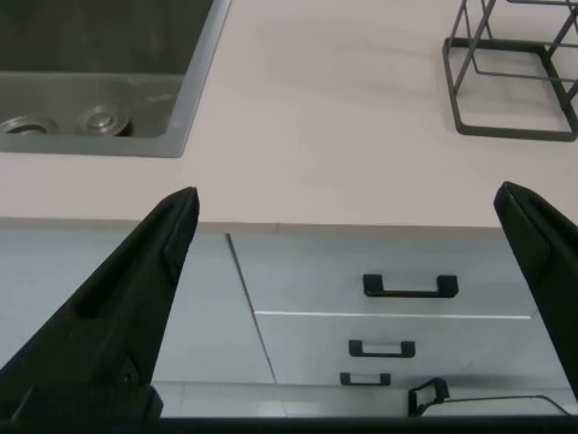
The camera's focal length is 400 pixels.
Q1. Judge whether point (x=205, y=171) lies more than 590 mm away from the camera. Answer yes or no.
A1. no

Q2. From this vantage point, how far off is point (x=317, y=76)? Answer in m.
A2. 0.458

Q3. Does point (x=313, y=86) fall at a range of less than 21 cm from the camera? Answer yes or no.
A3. no

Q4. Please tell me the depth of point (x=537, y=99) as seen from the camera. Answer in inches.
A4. 16.4

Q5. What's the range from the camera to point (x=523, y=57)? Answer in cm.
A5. 47.6

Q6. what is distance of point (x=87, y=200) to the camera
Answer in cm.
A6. 35.2

